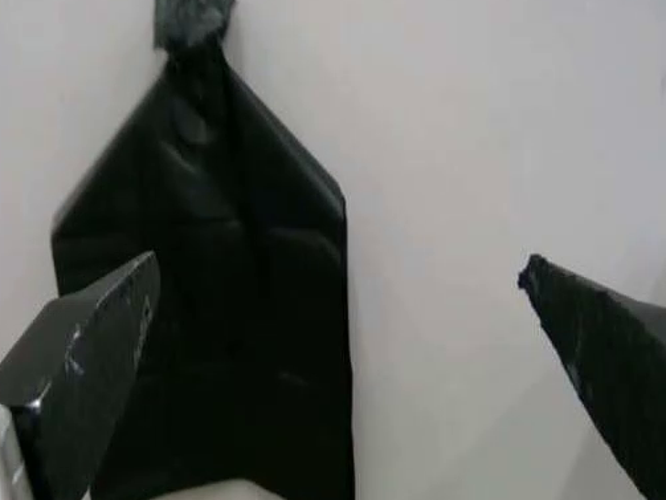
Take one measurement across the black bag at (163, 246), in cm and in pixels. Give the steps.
True size ≈ 28.5 cm
Endpoints: (53, 251), (346, 240)
Size in the image = √((346 - 53)² + (251 - 240)²) = 293 px
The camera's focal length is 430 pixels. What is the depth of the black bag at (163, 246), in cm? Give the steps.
Distance = focal length · true size / size in the image = 430 · 28.5 / 293 = 41.8 cm
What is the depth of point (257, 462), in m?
0.474
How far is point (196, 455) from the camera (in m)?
0.484
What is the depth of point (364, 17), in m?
0.410
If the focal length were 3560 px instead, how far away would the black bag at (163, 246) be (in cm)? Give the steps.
Distance = focal length · true size / size in the image = 3560 · 28.5 / 293 = 346.3 cm
